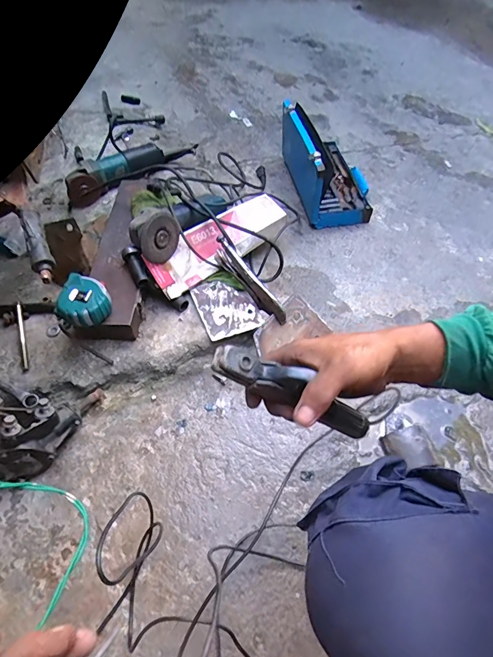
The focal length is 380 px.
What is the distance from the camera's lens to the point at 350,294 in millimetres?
872

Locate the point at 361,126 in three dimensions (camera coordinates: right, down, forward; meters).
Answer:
(0.415, -0.731, 1.382)

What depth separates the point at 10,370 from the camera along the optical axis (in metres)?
0.713

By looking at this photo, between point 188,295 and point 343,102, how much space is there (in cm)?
120.8

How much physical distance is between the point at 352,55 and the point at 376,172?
1.044 meters

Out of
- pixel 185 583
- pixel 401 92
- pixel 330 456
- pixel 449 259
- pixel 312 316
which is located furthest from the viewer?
pixel 401 92

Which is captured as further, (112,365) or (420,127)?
(420,127)

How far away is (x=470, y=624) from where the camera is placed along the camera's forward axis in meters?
0.212

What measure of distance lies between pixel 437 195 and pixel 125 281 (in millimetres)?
912

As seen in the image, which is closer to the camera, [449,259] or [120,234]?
[120,234]

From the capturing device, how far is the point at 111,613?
0.536 meters

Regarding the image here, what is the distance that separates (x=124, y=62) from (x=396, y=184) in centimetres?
132.7

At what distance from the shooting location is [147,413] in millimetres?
701

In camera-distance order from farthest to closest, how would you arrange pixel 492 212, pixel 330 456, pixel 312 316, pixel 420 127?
1. pixel 420 127
2. pixel 492 212
3. pixel 312 316
4. pixel 330 456

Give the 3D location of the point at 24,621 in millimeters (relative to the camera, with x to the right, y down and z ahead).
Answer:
(-309, 408, 533)

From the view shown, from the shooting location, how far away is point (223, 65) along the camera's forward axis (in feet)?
5.603

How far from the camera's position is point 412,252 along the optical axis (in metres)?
0.977

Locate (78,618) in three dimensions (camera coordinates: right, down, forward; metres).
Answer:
(-0.232, 0.400, 0.528)

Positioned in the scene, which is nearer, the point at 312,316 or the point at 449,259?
the point at 312,316

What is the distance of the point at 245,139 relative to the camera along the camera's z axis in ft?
4.241

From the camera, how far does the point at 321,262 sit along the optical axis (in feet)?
3.058

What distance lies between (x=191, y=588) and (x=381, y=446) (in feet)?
1.231

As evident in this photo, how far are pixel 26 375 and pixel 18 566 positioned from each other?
30.7 cm
